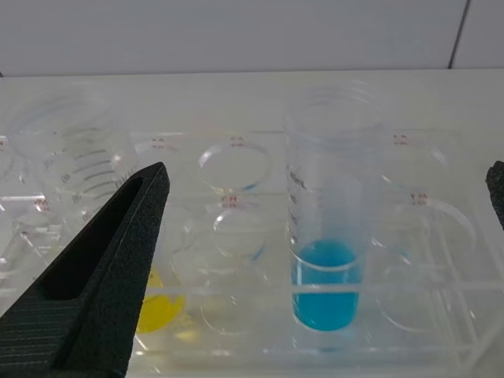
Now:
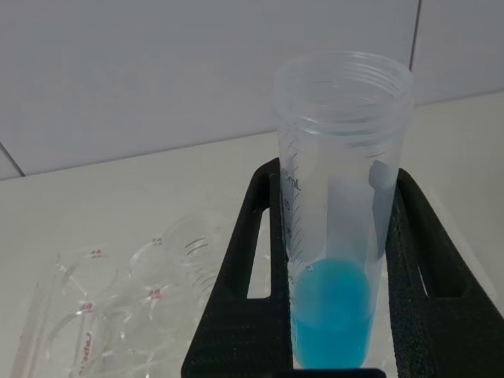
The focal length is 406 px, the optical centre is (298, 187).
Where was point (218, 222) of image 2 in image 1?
[194, 154]
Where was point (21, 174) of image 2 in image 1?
out of view
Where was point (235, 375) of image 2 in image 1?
on the gripper
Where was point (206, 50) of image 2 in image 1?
out of view
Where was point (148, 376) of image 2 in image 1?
hidden
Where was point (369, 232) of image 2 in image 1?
moved
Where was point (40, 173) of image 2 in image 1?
[19, 76]
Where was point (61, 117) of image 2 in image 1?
[42, 9]
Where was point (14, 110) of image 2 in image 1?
out of view
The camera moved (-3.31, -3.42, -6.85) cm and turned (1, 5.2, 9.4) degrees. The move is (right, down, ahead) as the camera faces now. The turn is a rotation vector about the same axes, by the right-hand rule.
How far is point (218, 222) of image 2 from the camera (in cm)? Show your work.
In image 1: (194, 154)
Lens distortion: small
Without the rotation = (194, 154) rotated by (-1, -5.2, -9.4) degrees = (150, 181)
Disparity in x = 150 - 218 = -68 px
Pixels from centre = 150 - 298 = -148 px
Depth = (focal length * move right - pixels from centre * move ahead) / disparity = (406 * (-3.31) - (-148) * (-6.85)) / (-68) = (-1343.86 - 1013.8) / (-68) = -2357.66 / (-68) = 34.7 cm
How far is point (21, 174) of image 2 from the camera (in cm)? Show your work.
In image 1: out of view, so can't triangulate
Depth by eye: about 39.8 cm
